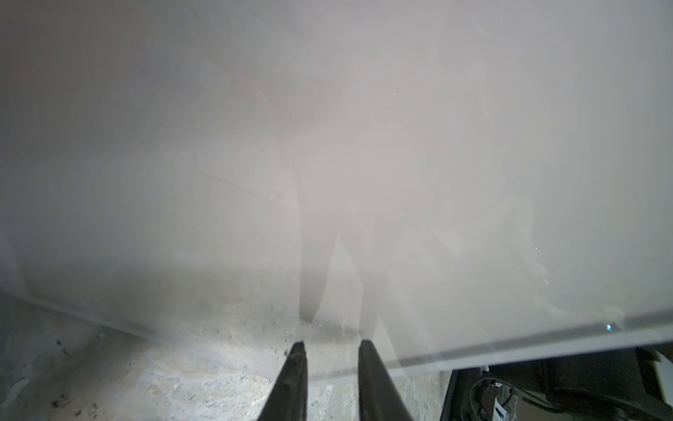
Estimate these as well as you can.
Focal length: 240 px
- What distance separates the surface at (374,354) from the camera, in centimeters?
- 8.3 centimeters
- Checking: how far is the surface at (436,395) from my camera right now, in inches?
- 10.3 inches
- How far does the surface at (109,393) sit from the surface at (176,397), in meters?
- 0.032 meters
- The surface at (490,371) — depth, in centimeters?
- 29.8 centimeters
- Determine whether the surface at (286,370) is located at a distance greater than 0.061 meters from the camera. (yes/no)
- yes
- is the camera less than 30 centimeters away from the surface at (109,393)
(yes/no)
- yes
